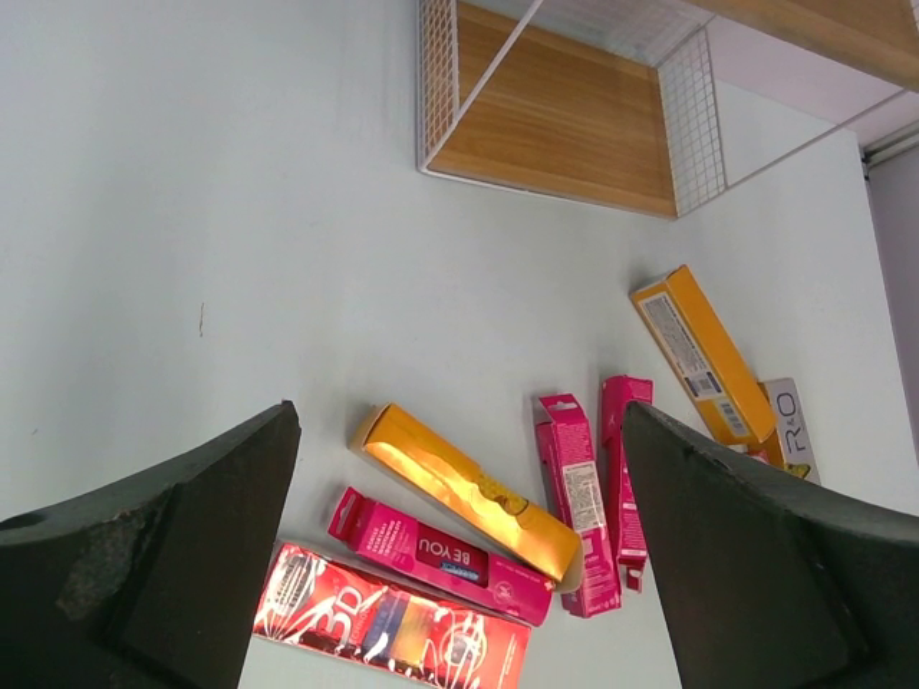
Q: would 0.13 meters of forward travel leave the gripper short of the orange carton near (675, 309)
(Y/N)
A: Y.
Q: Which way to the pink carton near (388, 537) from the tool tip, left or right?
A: Left.
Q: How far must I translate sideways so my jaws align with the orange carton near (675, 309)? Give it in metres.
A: Right 0.207 meters.
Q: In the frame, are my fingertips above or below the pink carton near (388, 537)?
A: Above.
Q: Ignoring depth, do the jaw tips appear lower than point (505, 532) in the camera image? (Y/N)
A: N.
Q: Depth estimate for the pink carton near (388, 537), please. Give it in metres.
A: Roughly 0.392 meters.
